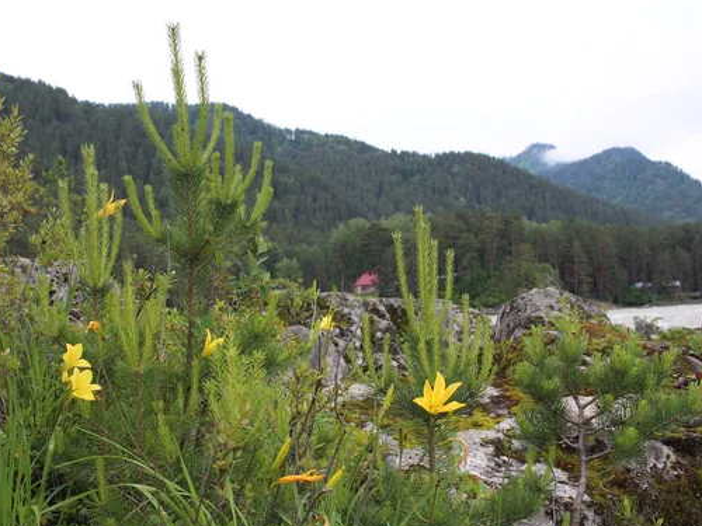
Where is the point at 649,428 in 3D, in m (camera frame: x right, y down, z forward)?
(1.39, 0.77, 2.44)

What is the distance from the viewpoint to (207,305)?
2.26 m

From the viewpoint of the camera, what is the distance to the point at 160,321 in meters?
2.22

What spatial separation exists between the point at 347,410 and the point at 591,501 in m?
1.66

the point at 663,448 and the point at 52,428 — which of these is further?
the point at 663,448

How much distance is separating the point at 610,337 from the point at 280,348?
11.7 feet

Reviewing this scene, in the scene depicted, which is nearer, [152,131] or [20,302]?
[152,131]

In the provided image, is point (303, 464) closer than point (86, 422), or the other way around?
point (303, 464)

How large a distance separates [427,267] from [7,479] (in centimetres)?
170

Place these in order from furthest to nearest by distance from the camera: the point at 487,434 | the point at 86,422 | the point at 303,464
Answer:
the point at 487,434 → the point at 86,422 → the point at 303,464

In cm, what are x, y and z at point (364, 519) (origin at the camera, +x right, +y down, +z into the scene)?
(5, 99, 199)

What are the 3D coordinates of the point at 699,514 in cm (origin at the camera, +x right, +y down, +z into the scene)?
(190, 137, 286)

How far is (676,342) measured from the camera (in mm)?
5728

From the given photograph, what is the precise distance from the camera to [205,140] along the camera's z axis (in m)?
2.27

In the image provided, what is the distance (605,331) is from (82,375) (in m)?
5.20

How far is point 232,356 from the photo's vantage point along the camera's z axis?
1551 mm

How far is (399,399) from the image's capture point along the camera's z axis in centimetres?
228

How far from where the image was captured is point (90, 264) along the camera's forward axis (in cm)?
217

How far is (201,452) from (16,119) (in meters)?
2.20

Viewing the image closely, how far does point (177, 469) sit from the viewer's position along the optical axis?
189 cm

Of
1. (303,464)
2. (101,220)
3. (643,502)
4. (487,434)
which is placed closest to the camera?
(303,464)

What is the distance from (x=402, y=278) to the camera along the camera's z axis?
227cm

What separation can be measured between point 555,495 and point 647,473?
79 cm
